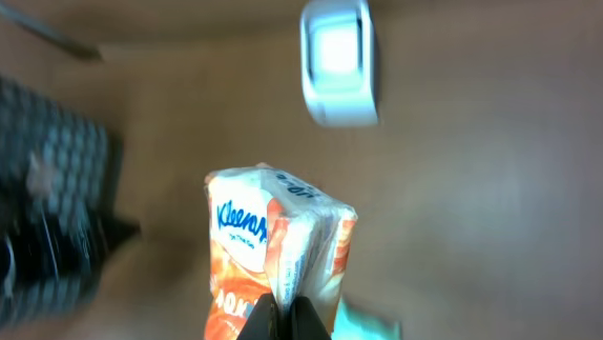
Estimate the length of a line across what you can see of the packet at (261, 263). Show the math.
Actual size ≈ 4.5 cm
Edge pixels: (211, 263), (346, 265)
Size in pixels = √((346 - 211)² + (265 - 263)²) = 135 px
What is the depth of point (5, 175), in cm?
47.7
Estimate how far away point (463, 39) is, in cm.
41.0
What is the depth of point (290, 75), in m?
0.521
